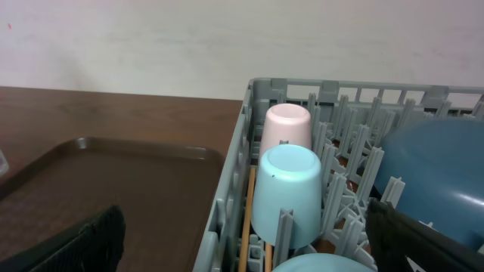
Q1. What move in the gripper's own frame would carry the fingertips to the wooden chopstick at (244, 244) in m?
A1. right: 0.004; down: 0.134; forward: 0.108

